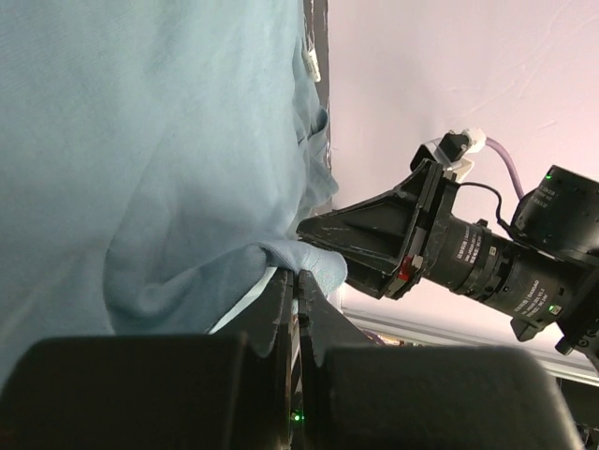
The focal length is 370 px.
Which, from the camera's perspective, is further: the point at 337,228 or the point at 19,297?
the point at 337,228

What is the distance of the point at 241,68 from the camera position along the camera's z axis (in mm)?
171

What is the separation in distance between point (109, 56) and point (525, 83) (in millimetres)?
420

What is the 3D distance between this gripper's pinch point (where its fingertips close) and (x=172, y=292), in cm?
4.8

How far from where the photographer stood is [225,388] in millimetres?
32

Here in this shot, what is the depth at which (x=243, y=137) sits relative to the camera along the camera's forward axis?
0.190 metres

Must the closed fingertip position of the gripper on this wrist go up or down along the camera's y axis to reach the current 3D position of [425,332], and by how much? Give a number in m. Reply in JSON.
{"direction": "down", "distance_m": 0.195}

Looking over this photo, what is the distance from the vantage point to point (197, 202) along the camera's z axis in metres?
0.157

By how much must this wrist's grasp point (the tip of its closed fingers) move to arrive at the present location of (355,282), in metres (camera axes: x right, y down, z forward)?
(0.048, 0.026, 0.158)

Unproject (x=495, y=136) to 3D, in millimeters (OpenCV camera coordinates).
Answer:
(230, -108, 427)

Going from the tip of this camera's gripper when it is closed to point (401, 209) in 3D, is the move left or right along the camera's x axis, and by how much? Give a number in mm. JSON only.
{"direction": "right", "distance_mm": 81}

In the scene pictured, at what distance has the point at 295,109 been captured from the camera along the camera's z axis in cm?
26.2

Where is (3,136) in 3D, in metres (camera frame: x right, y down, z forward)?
(-0.060, -0.018, 0.072)

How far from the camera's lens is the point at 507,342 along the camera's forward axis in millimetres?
725

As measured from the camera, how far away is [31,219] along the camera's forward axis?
0.081 metres

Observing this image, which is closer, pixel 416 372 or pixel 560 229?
pixel 416 372

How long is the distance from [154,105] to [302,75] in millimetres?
161

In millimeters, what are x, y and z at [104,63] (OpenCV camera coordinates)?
(-49, -41, 90)

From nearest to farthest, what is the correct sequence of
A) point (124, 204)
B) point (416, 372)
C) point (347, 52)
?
point (416, 372)
point (124, 204)
point (347, 52)

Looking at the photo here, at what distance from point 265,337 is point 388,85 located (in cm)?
40.6

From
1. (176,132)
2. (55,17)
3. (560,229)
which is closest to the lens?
(55,17)

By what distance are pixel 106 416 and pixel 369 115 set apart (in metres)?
0.462

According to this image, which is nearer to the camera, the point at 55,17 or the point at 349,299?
the point at 55,17

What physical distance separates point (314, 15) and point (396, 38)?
0.135m

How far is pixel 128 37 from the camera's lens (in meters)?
0.095

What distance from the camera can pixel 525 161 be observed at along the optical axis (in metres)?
0.438

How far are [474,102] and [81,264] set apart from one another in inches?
16.88
